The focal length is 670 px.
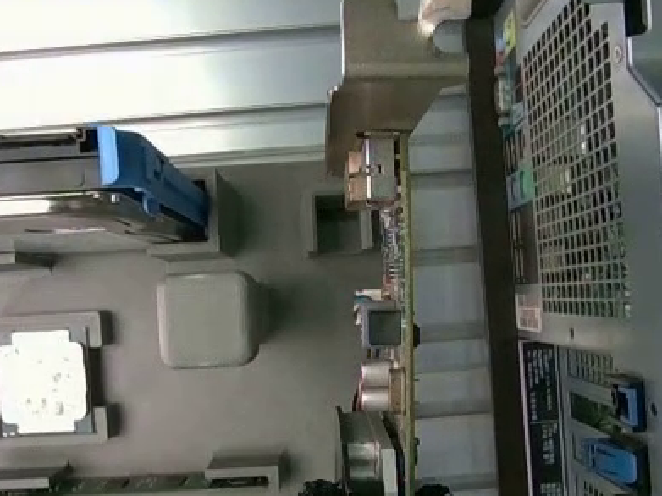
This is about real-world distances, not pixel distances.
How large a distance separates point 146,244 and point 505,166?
0.175 m

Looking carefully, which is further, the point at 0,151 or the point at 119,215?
the point at 119,215

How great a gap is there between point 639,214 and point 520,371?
14.9 centimetres

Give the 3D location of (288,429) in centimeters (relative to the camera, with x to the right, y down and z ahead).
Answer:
(-2.2, 9.3, 33.6)

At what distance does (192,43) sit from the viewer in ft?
1.170

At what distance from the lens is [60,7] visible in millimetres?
359

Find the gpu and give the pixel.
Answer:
[397,320]

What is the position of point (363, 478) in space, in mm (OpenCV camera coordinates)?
(7, 49, 139)

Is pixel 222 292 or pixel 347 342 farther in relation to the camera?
pixel 347 342

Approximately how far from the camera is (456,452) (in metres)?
0.339

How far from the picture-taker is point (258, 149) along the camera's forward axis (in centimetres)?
35.2

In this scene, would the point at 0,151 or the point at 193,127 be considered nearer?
the point at 0,151

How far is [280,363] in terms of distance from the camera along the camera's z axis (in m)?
0.339

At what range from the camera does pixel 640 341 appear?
19.7 cm

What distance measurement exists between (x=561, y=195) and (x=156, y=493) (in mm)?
225

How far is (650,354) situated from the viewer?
0.624 feet

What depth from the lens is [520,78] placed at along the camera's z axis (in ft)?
0.987

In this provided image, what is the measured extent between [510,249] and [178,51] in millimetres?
198
